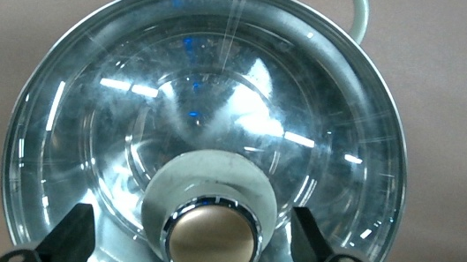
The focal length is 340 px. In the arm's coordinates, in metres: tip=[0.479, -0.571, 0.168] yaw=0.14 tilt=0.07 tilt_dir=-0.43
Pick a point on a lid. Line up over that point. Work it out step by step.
Lid: at (179, 69)
Going straight down, the gripper lands at: (193, 224)
Gap right in the image ≈ -0.009 m
Gap up in the image ≈ 0.069 m
Image right, in the arm's axes = (cos(yaw), sin(yaw)) = (cos(0.14), sin(0.14)) = (0.990, 0.140)
Image up, in the arm's axes = (-sin(yaw), cos(yaw)) = (-0.140, 0.990)
Move = gap right × image right + gap up × image up = -0.009 × (0.990, 0.140) + 0.069 × (-0.140, 0.990) = (-0.019, 0.067) m
Goal = tip + move = (0.479, -0.571) + (-0.019, 0.067) = (0.460, -0.504) m
Distance to move = √((-0.019)² + 0.067²) = 0.070 m
Lined up before the move (within 0.02 m)? 0.070 ≥ 0.02, so no
